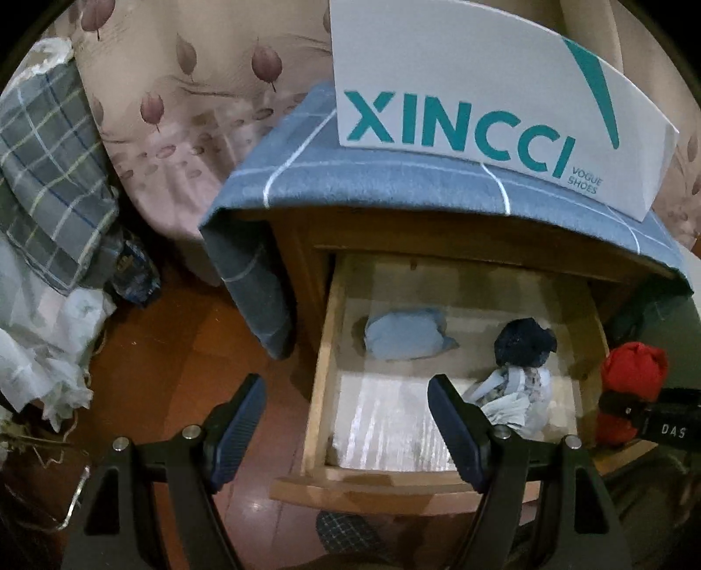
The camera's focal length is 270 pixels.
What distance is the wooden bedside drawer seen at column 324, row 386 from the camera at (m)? ~0.227 m
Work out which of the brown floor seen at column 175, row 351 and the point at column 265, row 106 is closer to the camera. The point at column 265, row 106
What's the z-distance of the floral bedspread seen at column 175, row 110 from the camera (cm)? ~34.7 cm
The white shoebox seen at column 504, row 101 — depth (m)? ~0.106 m
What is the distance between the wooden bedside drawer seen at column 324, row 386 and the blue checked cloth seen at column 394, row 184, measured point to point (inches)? ~6.8 in
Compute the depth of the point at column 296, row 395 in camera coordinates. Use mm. ~535 mm
